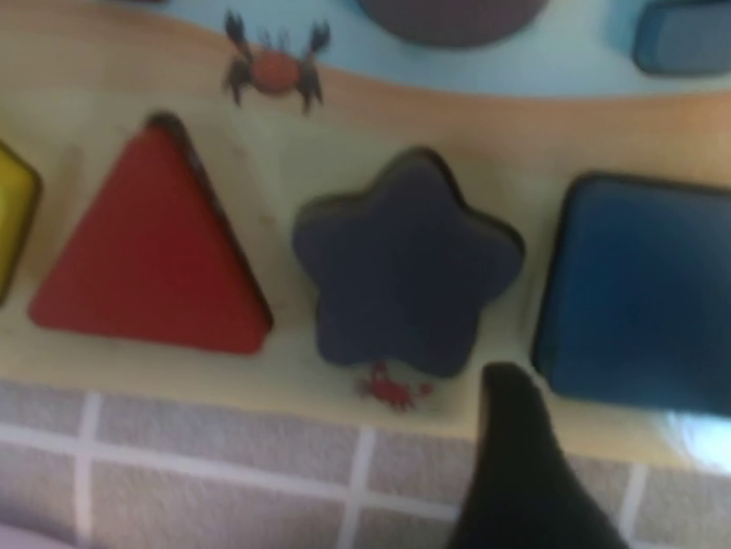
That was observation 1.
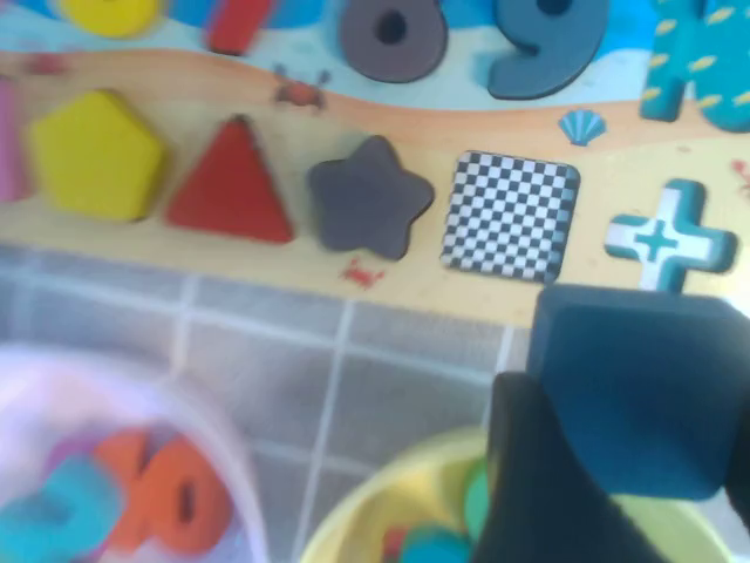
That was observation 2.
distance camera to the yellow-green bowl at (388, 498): 22 cm.
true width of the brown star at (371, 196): 3 cm.
